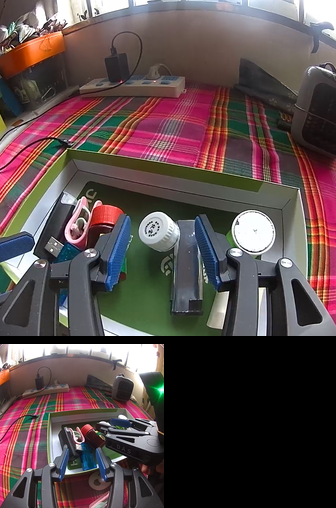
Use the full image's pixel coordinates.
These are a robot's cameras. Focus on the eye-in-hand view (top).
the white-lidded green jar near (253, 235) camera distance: 10.3 cm
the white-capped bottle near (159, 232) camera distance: 11.7 cm
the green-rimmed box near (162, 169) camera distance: 15.5 cm
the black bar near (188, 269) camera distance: 11.0 cm
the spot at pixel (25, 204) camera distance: 12.5 cm
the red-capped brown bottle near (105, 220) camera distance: 12.0 cm
